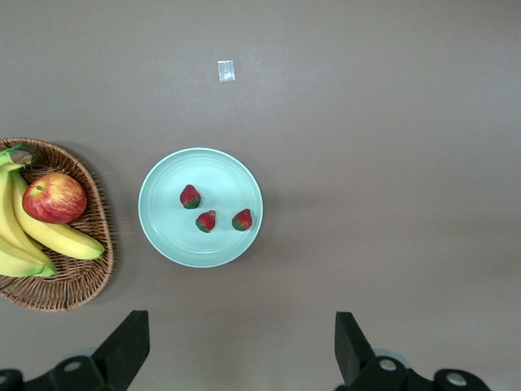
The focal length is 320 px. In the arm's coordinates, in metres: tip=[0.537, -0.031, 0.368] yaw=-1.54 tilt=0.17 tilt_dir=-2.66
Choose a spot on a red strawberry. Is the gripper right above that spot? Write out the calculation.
Red strawberry: at (190, 197)
Going straight down, the gripper lands at: (240, 184)
Error right in the picture ≈ -0.077 m
Error up in the picture ≈ -0.014 m
Picture right, in the arm's axes = (cos(yaw), sin(yaw)) = (cos(-1.54), sin(-1.54)) = (0.031, -1.000)
Picture up, in the arm's axes = (-sin(yaw), cos(yaw)) = (1.000, 0.031)
Move = error right × picture right + error up × picture up = -0.077 × (0.031, -1.000) + (-0.014) × (1.000, 0.031) = (-0.016, 0.077) m
Goal = tip + move = (0.537, -0.031) + (-0.016, 0.077) = (0.521, 0.046) m
Length of the move = √((-0.016)² + 0.077²) = 0.079 m
Lined up (within 0.02 m)? 0.079 ≥ 0.02, so no
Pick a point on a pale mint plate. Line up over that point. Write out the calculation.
Pale mint plate: at (229, 189)
Going straight down, the gripper lands at: (240, 184)
Error right in the picture ≈ -0.018 m
Error up in the picture ≈ -0.008 m
Picture right, in the arm's axes = (cos(yaw), sin(yaw)) = (cos(-1.54), sin(-1.54)) = (0.031, -1.000)
Picture up, in the arm's axes = (-sin(yaw), cos(yaw)) = (1.000, 0.031)
Move = error right × picture right + error up × picture up = -0.018 × (0.031, -1.000) + (-0.008) × (1.000, 0.031) = (-0.009, 0.018) m
Goal = tip + move = (0.537, -0.031) + (-0.009, 0.018) = (0.528, -0.013) m
Length of the move = √((-0.009)² + 0.018²) = 0.02012 m
Lined up before moving (within 0.02 m)? 0.02012 ≥ 0.02, so no
